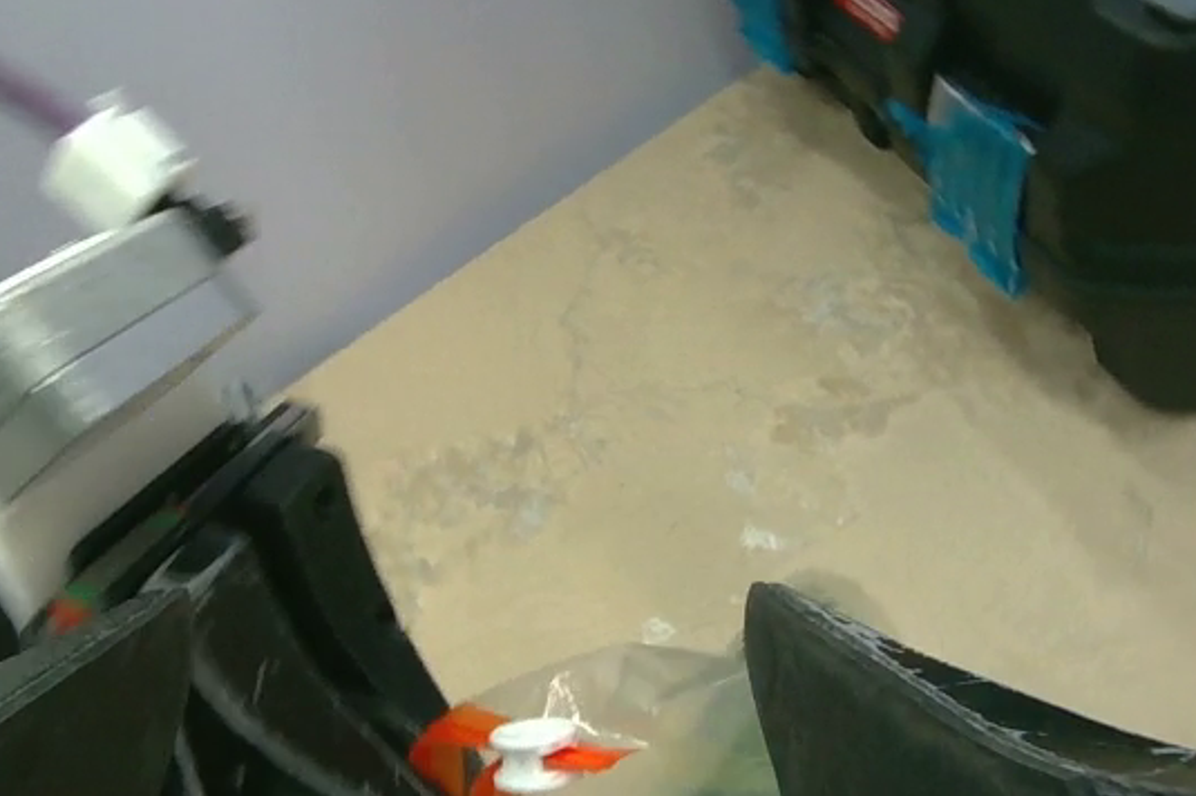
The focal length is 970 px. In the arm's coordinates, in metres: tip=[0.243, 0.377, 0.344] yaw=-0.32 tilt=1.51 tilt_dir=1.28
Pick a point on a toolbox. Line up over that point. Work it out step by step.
Toolbox: at (1121, 36)
Where the gripper would land: below the picture
Error right in the picture ≈ 0.180 m
Error up in the picture ≈ 0.210 m
Picture right, in the arm's axes = (cos(yaw), sin(yaw)) = (cos(-0.32), sin(-0.32)) = (0.949, -0.315)
Picture up, in the arm's axes = (-sin(yaw), cos(yaw)) = (0.315, 0.949)
Move = error right · picture right + error up · picture up = 0.180 · (0.949, -0.315) + 0.210 · (0.315, 0.949) = (0.237, 0.143) m
New position = tip + move = (0.243, 0.377) + (0.237, 0.143) = (0.480, 0.520) m
Length of the move = √(0.237² + 0.143²) = 0.277 m
Lined up before the move (within 0.02 m)? 0.277 ≥ 0.02, so no
